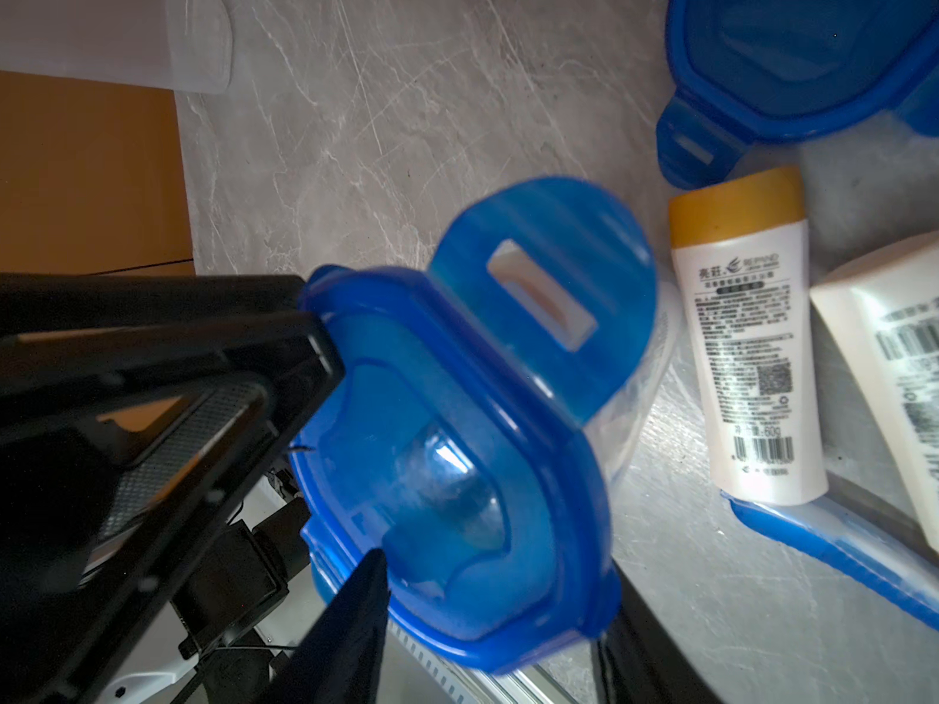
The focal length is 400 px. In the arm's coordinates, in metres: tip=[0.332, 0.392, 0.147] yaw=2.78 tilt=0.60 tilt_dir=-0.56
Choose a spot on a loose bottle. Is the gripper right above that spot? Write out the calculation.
Loose bottle: at (746, 342)
Spot straight below the gripper: (488, 568)
Offset right in the image ~ 0.042 m
Offset up in the image ~ 0.031 m
Image right, in the arm's axes = (cos(yaw), sin(yaw)) = (cos(2.78), sin(2.78)) = (-0.935, 0.354)
Image up, in the arm's axes = (-sin(yaw), cos(yaw)) = (-0.354, -0.935)
Move = offset right * image right + offset up * image up = 0.042 * (-0.935, 0.354) + 0.031 * (-0.354, -0.935) = (-0.050, -0.014) m
New position = tip + move = (0.332, 0.392) + (-0.050, -0.014) = (0.282, 0.378) m
Distance to move = sqrt((-0.050)**2 + (-0.014)**2) = 0.052 m
Lined up (within 0.02 m)? 0.052 >= 0.02, so no
